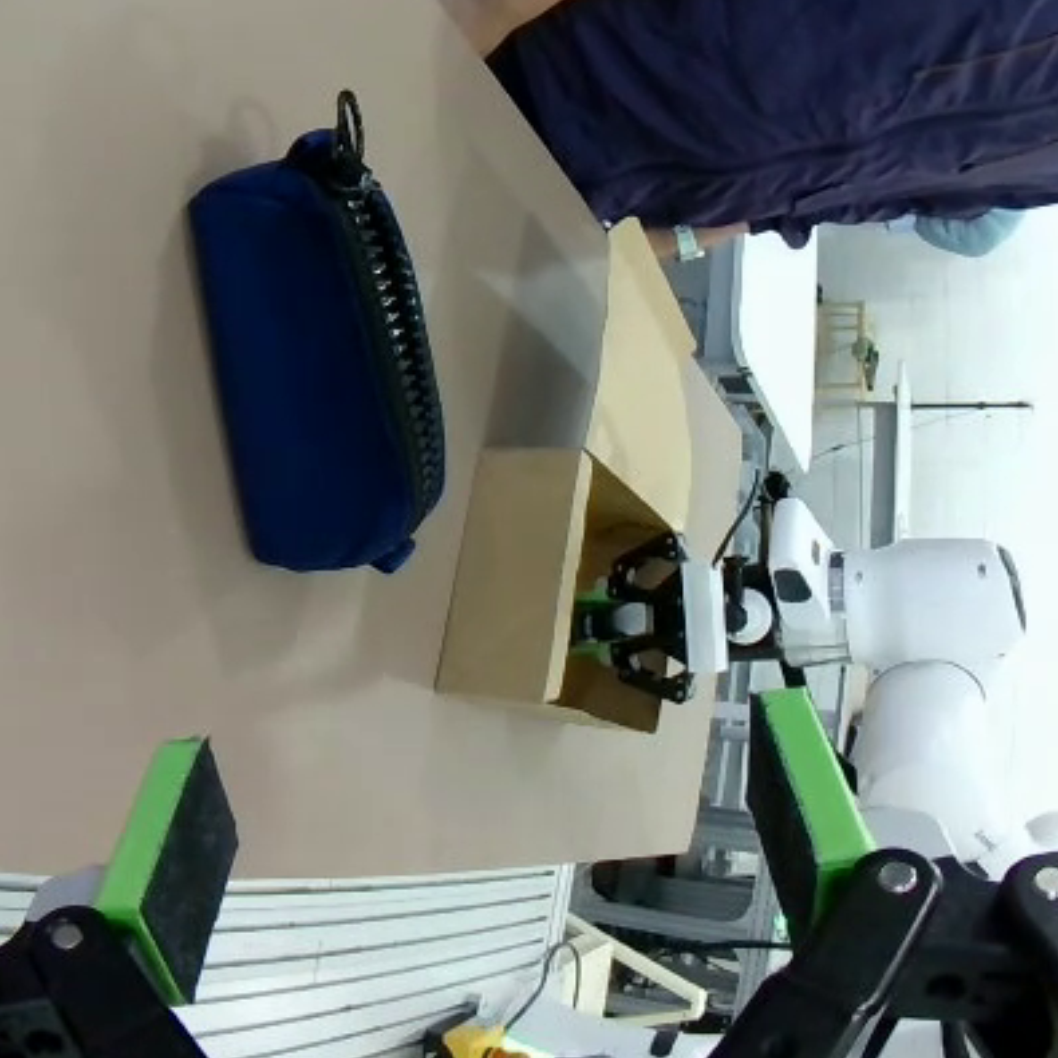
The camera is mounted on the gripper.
the pouch real-world length: 21 centimetres
the box depth value: 66 centimetres
